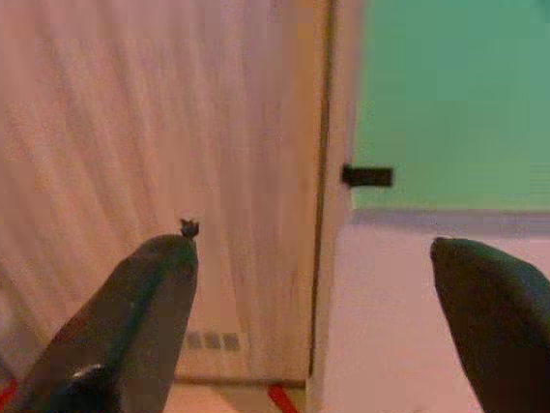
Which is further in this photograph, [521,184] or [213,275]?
[213,275]

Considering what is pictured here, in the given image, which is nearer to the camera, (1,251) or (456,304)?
(456,304)

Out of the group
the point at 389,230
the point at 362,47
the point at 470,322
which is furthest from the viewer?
the point at 389,230

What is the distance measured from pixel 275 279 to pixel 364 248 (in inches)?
10.68

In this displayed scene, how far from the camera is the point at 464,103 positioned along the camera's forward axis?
10.70 inches

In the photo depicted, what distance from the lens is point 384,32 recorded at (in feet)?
0.81

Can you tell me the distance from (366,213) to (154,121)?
10.83 inches

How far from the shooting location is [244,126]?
463mm

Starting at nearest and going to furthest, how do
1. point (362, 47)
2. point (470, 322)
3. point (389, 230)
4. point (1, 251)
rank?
point (470, 322) < point (362, 47) < point (389, 230) < point (1, 251)

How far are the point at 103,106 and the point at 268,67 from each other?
0.20 m

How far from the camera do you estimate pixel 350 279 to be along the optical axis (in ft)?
1.31

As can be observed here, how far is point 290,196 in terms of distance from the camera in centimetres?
51.8

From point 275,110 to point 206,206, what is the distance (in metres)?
0.17

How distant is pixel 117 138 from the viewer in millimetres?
482

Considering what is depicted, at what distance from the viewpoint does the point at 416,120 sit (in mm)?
282

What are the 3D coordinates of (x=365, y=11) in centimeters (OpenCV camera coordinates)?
(5.6, -12.1, 24.2)

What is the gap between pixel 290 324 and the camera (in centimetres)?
69.7

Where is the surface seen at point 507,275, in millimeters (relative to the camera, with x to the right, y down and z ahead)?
(44, 13, 73)

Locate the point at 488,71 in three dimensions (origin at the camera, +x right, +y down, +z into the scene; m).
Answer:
(0.143, -0.090, 0.258)

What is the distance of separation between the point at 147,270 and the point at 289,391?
0.86 meters

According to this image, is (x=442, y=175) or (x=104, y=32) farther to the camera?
(x=104, y=32)

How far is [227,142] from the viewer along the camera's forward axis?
47.7 cm

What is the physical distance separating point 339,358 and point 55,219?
436mm
